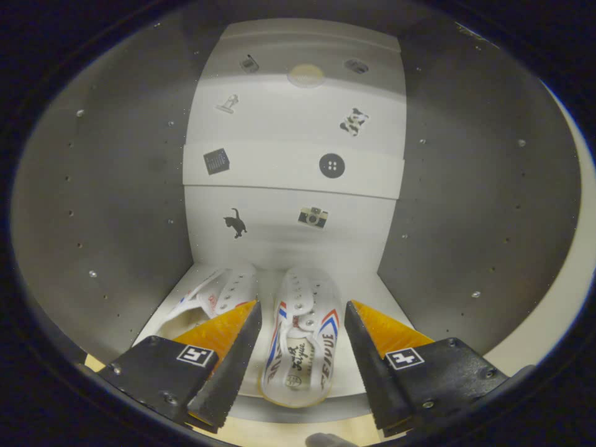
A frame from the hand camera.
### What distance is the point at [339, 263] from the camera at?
33.2 centimeters

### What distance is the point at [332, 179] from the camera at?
28.5 centimeters

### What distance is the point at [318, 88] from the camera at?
24.0 centimeters

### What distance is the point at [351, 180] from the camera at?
28.6 centimeters

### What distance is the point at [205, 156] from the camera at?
26.5 centimeters

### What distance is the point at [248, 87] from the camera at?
23.3 centimeters

